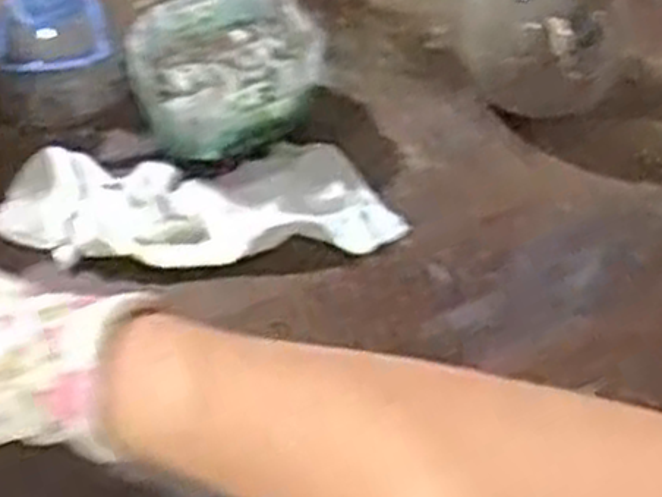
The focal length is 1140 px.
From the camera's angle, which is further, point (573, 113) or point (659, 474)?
point (573, 113)

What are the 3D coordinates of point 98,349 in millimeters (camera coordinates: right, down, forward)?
(-66, 29, 318)

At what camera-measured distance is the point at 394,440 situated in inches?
12.50

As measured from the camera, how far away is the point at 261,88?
2.045ft

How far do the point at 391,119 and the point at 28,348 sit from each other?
40.6 centimetres

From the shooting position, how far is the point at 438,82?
712mm

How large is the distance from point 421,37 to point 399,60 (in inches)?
1.06

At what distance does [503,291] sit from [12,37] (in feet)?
1.029

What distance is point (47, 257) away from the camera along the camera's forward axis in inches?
24.34

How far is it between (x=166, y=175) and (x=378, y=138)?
0.140m

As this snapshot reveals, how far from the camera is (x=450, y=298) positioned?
630 mm

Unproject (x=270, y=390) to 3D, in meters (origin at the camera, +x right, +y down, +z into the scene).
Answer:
(-0.018, 0.040, 0.326)

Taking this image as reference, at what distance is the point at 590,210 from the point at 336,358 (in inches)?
13.67

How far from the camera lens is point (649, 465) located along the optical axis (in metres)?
0.311

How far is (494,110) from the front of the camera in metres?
0.709

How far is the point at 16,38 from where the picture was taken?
64.4 cm

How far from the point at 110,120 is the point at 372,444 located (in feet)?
1.341

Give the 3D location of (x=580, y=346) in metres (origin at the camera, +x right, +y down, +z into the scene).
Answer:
(0.127, 0.050, 0.617)

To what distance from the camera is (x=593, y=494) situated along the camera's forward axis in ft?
0.997
